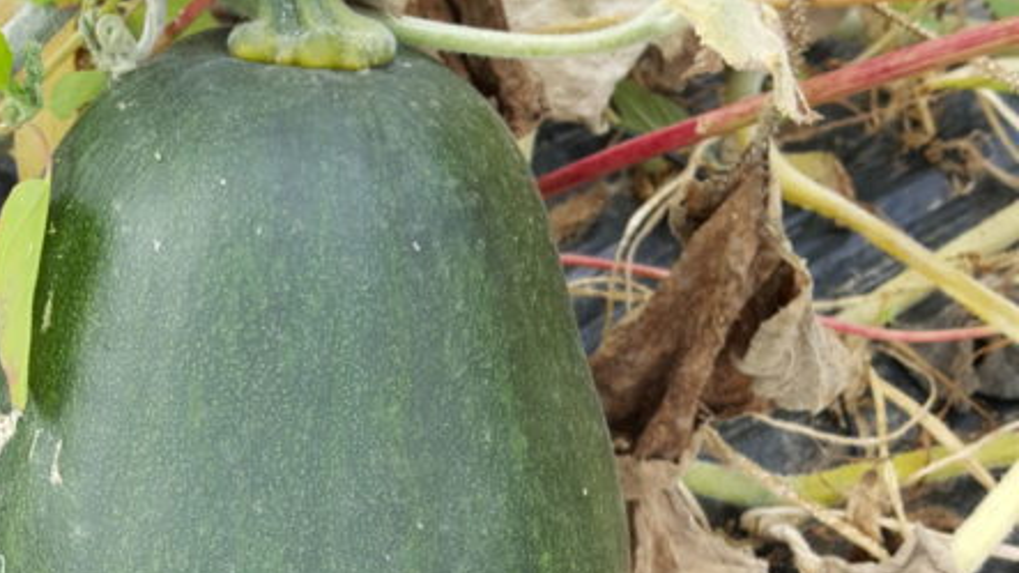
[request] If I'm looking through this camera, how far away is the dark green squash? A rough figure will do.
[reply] 53 cm.
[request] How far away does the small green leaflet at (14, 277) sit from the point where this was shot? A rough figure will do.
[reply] 50 cm.
